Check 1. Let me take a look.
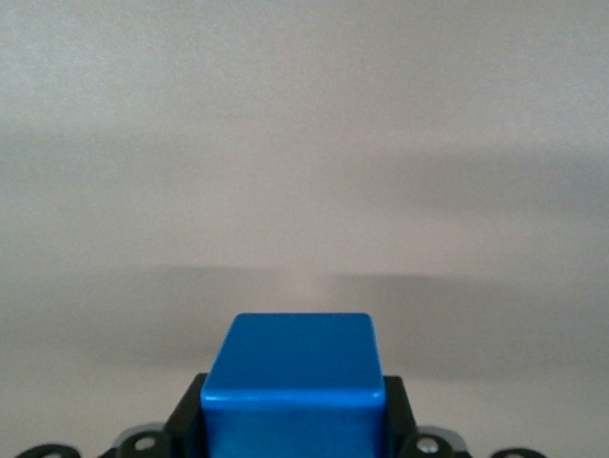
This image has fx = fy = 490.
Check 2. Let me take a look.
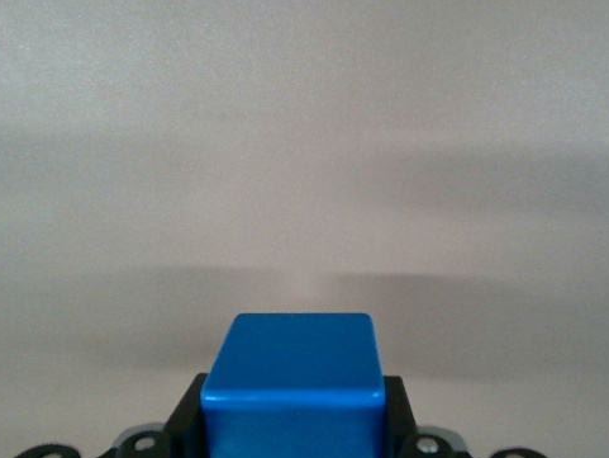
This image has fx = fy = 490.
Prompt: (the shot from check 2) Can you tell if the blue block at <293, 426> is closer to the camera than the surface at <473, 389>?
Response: Yep

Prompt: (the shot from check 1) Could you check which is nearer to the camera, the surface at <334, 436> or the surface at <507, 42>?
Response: Looks like the surface at <334, 436>.

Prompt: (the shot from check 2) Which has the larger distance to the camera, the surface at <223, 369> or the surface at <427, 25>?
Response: The surface at <427, 25> lies farther out.

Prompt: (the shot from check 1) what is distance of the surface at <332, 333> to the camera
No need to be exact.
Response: Somewhere near 17cm.

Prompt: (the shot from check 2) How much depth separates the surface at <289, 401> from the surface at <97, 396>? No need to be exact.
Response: Estimated 16cm.

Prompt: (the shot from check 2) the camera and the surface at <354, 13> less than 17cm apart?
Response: Nope

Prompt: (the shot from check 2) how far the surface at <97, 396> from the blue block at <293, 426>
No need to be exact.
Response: It comes to 20cm.

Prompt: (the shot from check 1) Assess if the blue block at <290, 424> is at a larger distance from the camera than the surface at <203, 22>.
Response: Nope

